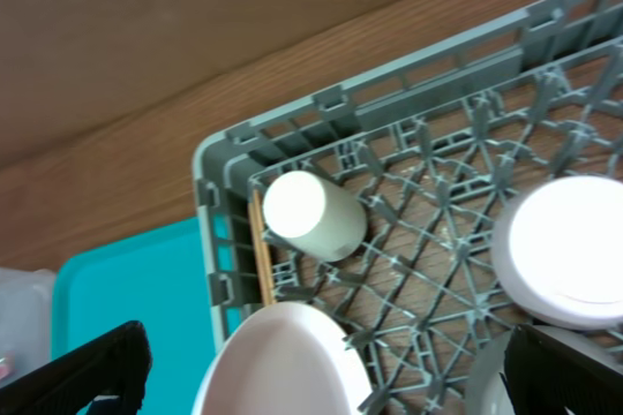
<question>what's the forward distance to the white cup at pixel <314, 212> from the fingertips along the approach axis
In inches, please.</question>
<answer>7.8 in</answer>
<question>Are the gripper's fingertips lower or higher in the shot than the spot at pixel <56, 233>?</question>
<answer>Lower</answer>
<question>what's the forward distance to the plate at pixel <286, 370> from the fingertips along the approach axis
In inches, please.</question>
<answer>5.5 in</answer>
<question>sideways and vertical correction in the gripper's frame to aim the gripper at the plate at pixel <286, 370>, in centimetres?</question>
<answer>Left 3.1 cm and down 16.6 cm</answer>
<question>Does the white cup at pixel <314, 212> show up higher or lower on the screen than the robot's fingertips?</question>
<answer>Higher</answer>
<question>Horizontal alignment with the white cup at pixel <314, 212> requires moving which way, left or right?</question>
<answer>Left</answer>
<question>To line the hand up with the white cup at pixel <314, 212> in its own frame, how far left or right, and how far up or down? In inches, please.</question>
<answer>Left 0.4 in and down 2.3 in</answer>
